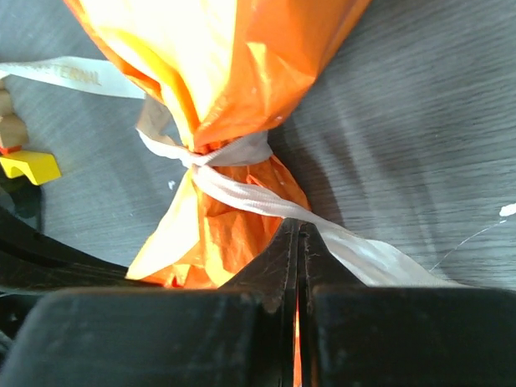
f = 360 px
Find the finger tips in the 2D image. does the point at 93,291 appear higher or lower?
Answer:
lower
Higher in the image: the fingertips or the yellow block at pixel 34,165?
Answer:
the yellow block at pixel 34,165
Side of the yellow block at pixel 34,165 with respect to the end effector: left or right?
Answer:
left
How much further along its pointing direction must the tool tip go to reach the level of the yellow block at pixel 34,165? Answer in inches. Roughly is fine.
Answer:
6
